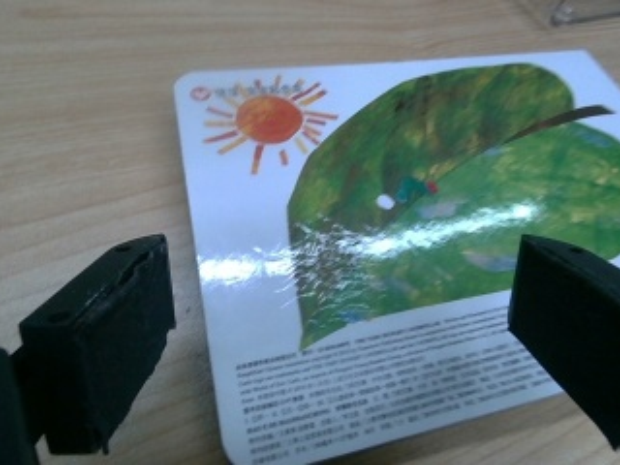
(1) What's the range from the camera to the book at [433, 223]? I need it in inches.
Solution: The camera is 5.2 inches from the book at [433, 223].
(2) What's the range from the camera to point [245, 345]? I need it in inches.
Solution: The camera is 4.2 inches from point [245, 345].
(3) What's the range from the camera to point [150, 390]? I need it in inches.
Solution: The camera is 4.2 inches from point [150, 390].
